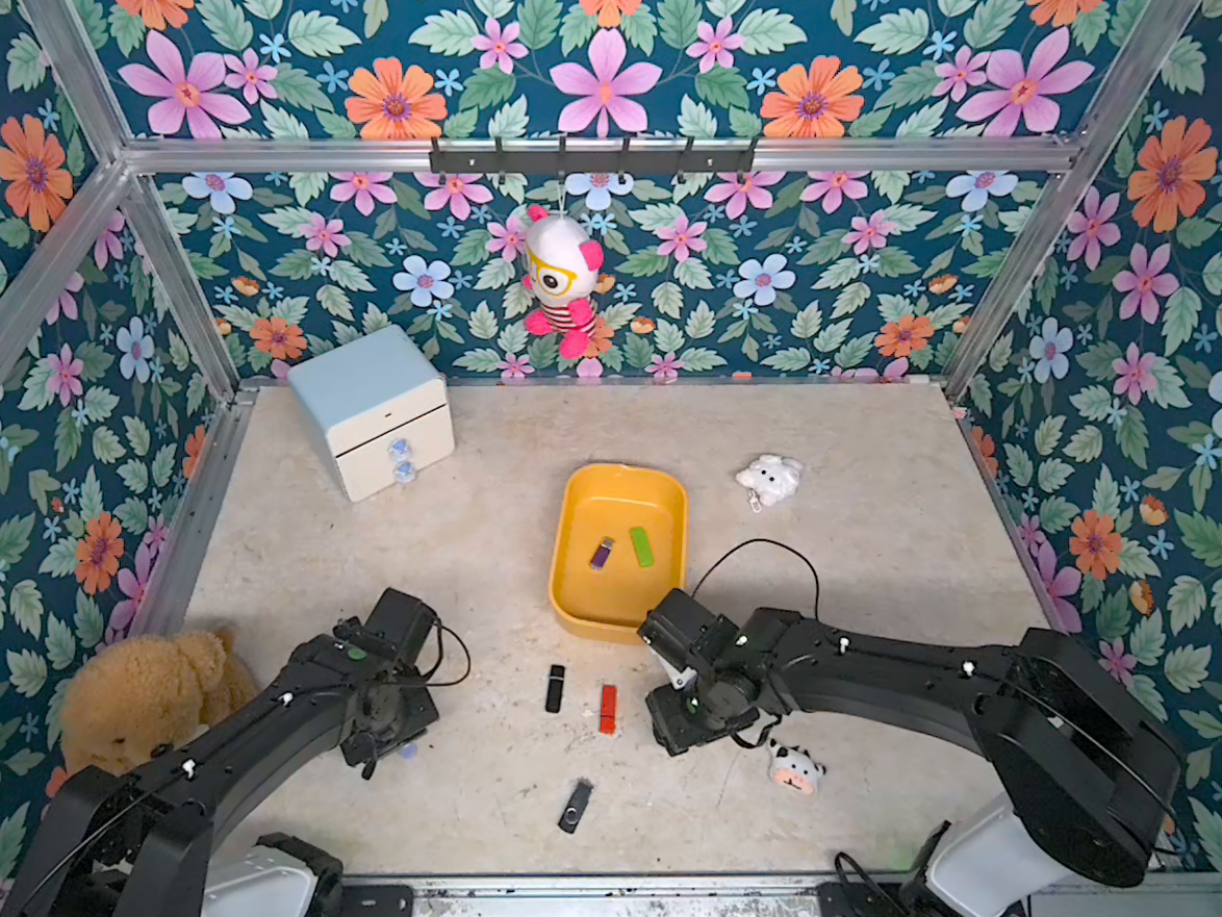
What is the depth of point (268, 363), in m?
1.244
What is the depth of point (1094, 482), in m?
0.961
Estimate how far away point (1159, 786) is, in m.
0.458
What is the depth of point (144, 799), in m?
0.451
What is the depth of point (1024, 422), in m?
1.095
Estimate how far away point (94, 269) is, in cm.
94.7
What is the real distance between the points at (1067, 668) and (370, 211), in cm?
91.7
